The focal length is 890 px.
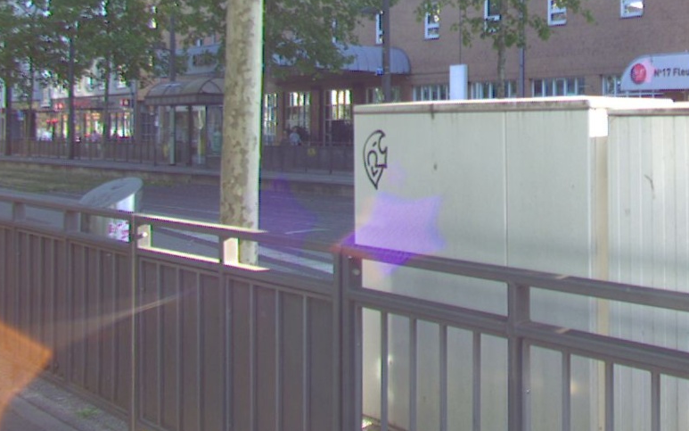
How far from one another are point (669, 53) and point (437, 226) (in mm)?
20188

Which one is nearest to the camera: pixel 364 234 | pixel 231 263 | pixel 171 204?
pixel 231 263

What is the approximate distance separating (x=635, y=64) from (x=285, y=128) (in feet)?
89.8

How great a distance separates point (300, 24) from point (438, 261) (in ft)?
63.6

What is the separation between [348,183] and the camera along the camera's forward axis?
3.04 meters

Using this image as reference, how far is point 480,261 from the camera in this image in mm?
10964

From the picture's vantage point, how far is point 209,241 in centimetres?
1164

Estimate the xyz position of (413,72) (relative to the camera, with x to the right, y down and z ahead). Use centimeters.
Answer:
(334, -678, 4364)

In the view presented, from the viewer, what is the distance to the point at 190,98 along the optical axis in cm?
3173

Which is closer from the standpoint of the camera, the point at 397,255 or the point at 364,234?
the point at 397,255

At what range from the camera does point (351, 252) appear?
12.2m

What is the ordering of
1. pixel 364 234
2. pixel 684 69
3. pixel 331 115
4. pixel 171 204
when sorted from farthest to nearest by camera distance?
pixel 331 115 → pixel 684 69 → pixel 171 204 → pixel 364 234

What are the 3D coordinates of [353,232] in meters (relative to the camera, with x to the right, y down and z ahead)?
(0.18, 0.25, 14.70)

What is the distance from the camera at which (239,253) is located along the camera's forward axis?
10.6 meters

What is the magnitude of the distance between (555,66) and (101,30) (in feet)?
69.8

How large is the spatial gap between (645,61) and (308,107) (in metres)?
25.4

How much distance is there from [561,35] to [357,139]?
1356 inches

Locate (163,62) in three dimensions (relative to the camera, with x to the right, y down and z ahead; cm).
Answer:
(-820, -695, 4293)

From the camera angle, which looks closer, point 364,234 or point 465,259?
point 465,259

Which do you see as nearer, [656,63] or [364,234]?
[364,234]

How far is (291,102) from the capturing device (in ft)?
174

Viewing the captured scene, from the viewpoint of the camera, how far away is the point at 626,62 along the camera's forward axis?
33166 mm

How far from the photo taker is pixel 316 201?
2188 cm
